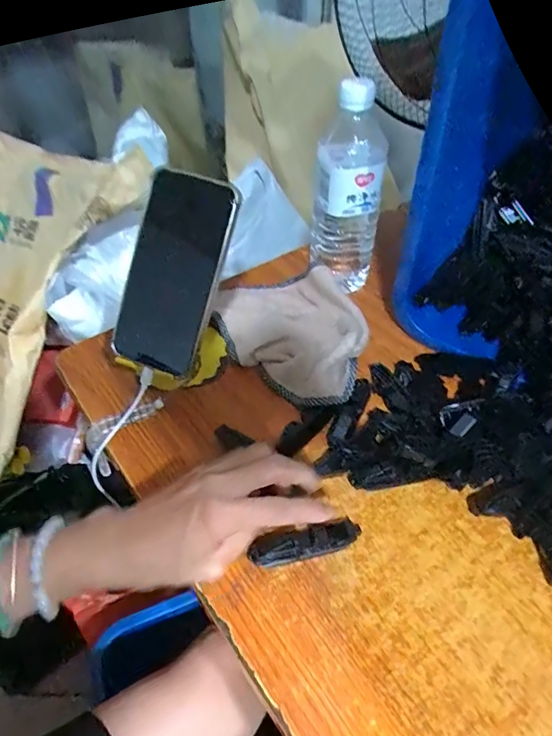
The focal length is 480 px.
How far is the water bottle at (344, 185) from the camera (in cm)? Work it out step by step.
Edges: (365, 77), (337, 281)
Physical size ~ 21.5 cm
Size in the image = sqrt((365 - 337)**2 + (281 - 77)**2) = 206 px
Depth = focal length * physical size / size in the image = 480 * 21.5 / 206 = 50.1 cm
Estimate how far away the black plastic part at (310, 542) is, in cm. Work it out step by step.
Edges: (247, 555), (360, 528)
Physical size ~ 8.4 cm
Size in the image = sqrt((360 - 247)**2 + (555 - 528)**2) = 116 px
Depth = focal length * physical size / size in the image = 480 * 8.4 / 116 = 34.8 cm
